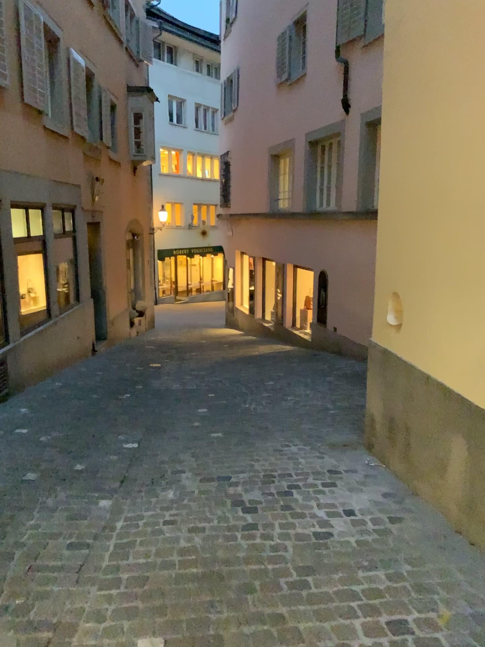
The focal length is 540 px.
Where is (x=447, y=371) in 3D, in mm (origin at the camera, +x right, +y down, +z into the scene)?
(1136, 305, 2967)

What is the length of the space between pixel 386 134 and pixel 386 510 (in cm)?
241

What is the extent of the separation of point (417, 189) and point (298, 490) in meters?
2.03

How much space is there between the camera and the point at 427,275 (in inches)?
126

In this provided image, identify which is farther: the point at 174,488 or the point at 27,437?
the point at 27,437

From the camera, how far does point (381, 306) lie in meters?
3.87

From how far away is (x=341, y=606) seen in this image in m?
2.22

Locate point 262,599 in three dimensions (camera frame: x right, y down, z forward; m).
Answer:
(0.09, 1.21, 2.29)

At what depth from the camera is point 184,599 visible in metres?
2.31

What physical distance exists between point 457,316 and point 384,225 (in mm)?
1066

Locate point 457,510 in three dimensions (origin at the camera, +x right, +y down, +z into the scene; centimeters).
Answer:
(114, 103, 285)

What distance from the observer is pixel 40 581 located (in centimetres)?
246

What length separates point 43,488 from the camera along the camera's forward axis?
3.53 m

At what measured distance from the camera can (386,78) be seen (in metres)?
3.57

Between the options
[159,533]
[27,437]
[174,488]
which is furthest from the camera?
[27,437]

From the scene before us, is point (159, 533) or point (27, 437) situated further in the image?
point (27, 437)

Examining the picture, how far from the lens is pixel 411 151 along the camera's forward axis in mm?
3340

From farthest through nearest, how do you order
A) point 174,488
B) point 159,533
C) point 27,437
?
point 27,437 → point 174,488 → point 159,533

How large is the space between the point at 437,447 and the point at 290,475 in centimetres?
106

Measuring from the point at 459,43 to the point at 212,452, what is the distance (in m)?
3.21

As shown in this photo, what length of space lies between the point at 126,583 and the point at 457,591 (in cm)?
145

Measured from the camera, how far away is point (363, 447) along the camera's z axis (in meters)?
4.25
